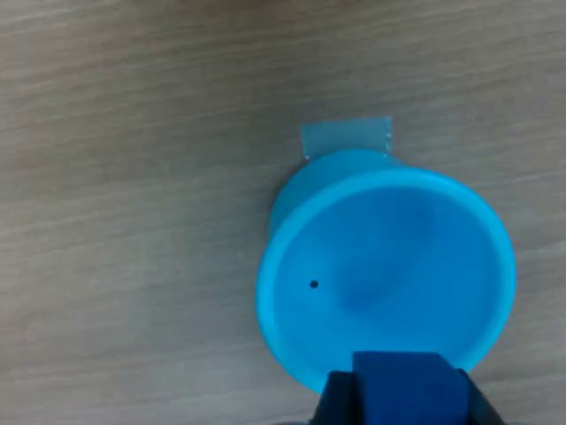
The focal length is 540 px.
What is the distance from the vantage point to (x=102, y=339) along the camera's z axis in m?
0.289

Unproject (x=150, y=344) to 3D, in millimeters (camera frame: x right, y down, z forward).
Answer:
(-70, 70, 292)

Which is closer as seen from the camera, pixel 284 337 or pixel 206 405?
pixel 284 337

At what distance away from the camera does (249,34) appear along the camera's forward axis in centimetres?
24.5

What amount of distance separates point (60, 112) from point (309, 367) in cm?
15.9

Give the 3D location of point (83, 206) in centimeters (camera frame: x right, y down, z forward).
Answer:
(-9.7, -0.4, 26.5)

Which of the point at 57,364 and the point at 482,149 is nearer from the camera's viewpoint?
the point at 482,149

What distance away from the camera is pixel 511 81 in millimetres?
259

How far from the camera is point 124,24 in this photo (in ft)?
0.786

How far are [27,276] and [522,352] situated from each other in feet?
0.888

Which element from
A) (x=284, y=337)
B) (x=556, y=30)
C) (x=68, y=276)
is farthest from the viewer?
(x=68, y=276)

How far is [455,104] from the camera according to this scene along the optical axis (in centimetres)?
26.1

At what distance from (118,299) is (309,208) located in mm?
137

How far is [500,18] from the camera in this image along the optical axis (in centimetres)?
25.0

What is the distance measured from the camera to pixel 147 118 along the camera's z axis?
253mm

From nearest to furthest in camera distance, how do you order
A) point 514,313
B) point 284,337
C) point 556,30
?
1. point 284,337
2. point 556,30
3. point 514,313

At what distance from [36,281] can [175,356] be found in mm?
81

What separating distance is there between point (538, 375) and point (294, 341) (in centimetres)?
17.5

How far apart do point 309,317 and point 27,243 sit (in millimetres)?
143

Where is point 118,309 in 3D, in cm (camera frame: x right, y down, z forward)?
(-8.5, 5.0, 28.4)

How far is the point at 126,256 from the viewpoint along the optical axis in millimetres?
274

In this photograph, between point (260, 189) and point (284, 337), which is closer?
point (284, 337)

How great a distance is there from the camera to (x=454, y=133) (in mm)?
266
